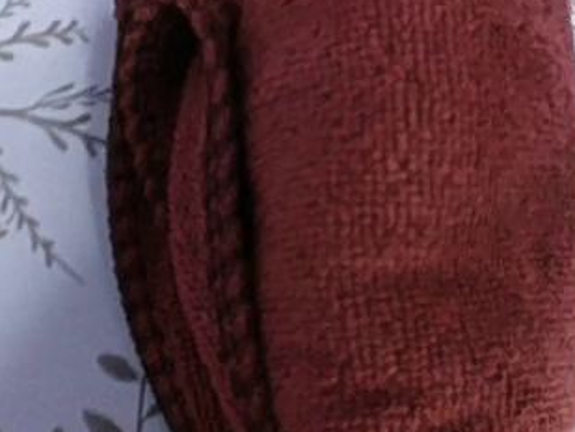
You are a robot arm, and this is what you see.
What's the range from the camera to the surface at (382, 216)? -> Estimated at 6.6 centimetres.
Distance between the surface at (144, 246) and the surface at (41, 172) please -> Straight line: 1.9 centimetres.
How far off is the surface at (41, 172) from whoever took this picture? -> 9.2 centimetres from the camera.
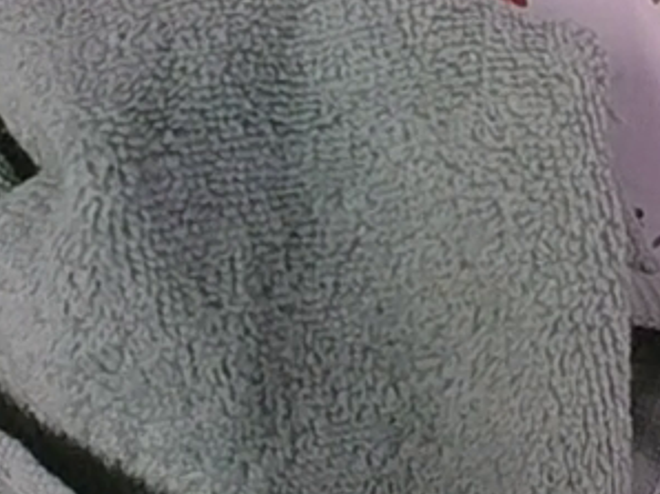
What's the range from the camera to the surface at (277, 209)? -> Estimated at 9.4 centimetres.
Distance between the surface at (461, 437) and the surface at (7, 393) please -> Straight line: 6.1 centimetres.
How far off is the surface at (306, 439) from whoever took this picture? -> 9.1 centimetres from the camera.
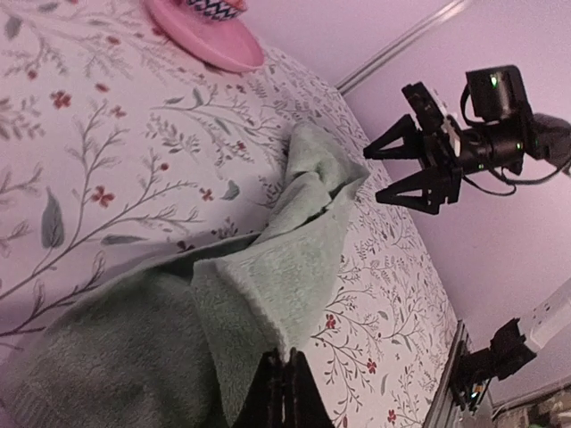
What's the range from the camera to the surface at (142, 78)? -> Estimated at 23.0 centimetres.
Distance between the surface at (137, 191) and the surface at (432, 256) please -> Straight line: 72.1 centimetres.
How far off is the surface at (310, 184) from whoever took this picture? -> 27.2 centimetres from the camera.
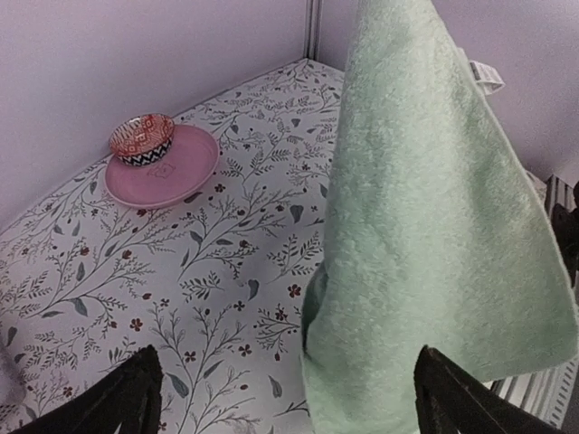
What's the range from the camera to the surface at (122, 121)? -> Estimated at 52.0 centimetres.
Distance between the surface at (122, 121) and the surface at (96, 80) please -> Straight line: 10.6 centimetres.
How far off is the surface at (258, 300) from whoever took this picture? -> 35.5 centimetres from the camera.
